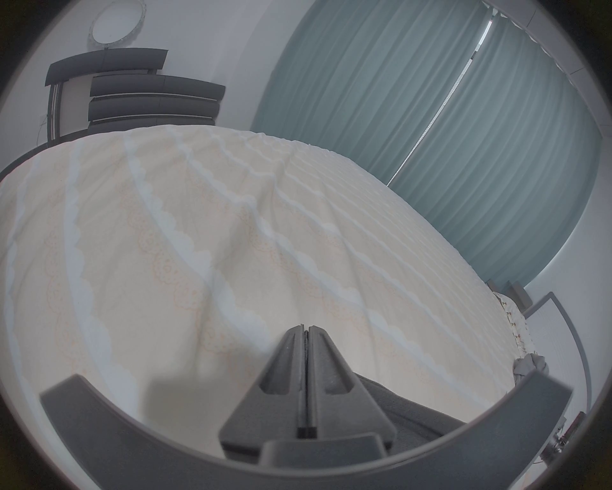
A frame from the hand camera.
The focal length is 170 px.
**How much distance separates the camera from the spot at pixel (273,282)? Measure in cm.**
11.9 centimetres

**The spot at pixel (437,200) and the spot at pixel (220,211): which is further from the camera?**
The spot at pixel (437,200)

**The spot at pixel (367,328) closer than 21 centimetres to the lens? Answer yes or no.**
Yes

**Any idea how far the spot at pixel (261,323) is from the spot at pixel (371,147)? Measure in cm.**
150.1 centimetres

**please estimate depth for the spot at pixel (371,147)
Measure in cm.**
118.9 centimetres

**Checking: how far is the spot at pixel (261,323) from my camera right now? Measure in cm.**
9.3 centimetres

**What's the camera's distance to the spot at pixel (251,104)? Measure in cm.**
145.0 centimetres

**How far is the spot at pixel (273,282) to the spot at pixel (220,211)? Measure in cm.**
8.6 centimetres

